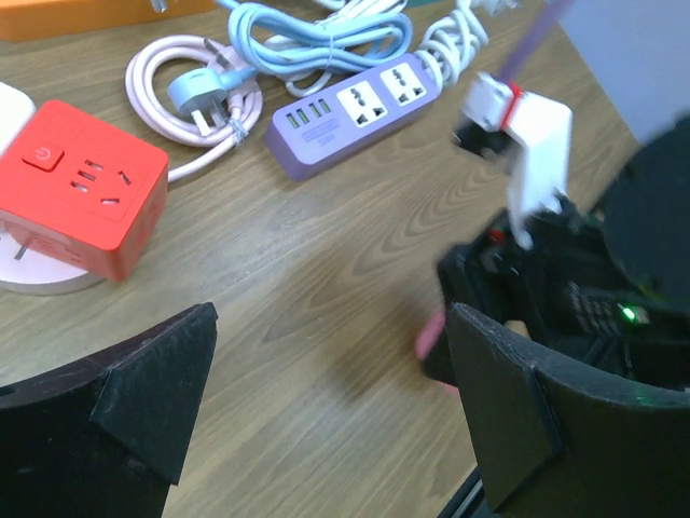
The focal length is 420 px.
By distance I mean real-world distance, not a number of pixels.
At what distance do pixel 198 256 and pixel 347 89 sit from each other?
178 mm

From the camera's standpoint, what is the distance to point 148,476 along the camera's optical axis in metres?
0.100

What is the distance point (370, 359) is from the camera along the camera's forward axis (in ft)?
1.067

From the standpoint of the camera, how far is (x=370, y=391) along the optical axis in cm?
31.8

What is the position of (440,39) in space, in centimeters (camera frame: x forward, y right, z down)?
(40.0, 8.8, -21.5)

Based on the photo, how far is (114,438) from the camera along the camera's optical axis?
86mm

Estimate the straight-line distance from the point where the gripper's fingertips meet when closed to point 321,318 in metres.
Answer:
0.171

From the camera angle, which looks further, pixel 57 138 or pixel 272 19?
pixel 272 19

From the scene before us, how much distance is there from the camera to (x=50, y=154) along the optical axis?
18.7cm

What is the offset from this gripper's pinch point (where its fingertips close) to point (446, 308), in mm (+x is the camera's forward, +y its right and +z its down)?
(69, 57, 6)

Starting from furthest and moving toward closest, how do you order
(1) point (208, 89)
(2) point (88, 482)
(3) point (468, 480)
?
(3) point (468, 480)
(1) point (208, 89)
(2) point (88, 482)

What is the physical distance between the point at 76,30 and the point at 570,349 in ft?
1.237

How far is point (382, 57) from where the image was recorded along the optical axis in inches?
14.91

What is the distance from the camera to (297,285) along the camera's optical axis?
0.316 m

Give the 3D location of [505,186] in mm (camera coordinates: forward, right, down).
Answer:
(440, 165, -83)

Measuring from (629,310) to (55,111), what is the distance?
274 millimetres

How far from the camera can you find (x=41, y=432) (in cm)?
6.6

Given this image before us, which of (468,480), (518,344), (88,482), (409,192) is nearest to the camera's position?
(88,482)

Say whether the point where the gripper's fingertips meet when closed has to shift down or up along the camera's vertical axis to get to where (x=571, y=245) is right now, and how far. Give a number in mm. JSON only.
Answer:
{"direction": "up", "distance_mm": 25}

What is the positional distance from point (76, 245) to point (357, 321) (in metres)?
0.197

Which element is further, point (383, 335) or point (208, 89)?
point (383, 335)

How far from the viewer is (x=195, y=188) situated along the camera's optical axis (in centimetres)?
30.3

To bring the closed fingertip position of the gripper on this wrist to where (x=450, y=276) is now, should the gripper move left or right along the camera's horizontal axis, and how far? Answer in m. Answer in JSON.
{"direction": "right", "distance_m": 0.055}

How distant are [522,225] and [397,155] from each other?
0.206 meters

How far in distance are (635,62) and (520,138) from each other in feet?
1.735

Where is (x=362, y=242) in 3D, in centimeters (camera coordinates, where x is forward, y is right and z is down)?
(35.0, 1.2, -1.9)

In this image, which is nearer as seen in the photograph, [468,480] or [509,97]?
[509,97]
